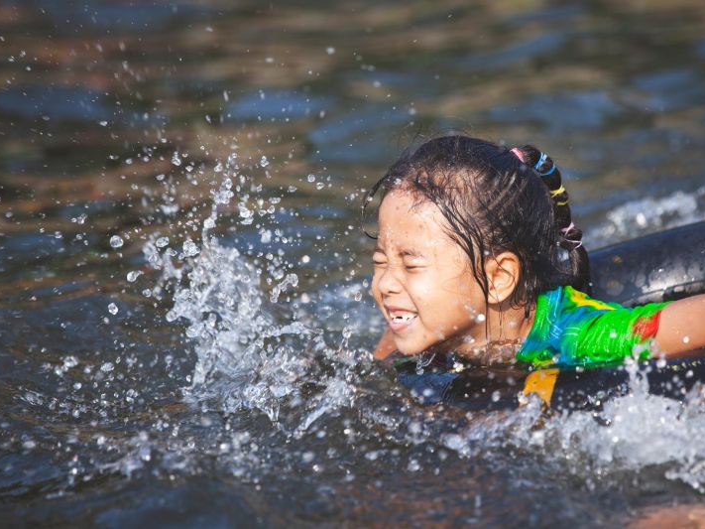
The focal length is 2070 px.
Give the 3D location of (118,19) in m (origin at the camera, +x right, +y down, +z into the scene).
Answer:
(-2.01, -2.11, 17.79)

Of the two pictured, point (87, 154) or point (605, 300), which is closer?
point (605, 300)

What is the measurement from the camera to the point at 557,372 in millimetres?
6525

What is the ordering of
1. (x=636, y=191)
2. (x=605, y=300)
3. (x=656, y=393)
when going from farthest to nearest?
(x=636, y=191)
(x=605, y=300)
(x=656, y=393)

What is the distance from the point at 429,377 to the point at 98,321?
243 centimetres

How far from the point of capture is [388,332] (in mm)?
8578

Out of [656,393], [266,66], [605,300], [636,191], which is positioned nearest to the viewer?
[656,393]

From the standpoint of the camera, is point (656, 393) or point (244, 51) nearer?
point (656, 393)

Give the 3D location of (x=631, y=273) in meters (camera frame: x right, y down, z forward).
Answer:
(1.09, 0.04, 8.11)

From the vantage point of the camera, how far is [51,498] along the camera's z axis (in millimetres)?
6179

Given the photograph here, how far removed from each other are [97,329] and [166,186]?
3294 mm

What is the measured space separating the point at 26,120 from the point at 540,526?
8886 millimetres

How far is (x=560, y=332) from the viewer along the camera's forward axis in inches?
278

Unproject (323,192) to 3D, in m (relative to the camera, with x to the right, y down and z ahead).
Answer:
(-0.17, -0.42, 12.00)

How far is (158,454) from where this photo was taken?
6592mm

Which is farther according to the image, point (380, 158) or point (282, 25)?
point (282, 25)

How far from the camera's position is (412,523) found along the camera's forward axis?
580 cm

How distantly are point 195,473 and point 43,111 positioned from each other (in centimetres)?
828

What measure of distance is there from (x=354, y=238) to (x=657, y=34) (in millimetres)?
6889

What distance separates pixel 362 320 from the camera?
9.55m

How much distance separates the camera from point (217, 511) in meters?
5.97

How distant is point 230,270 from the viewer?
30.0 feet

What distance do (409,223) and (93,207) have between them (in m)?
4.85
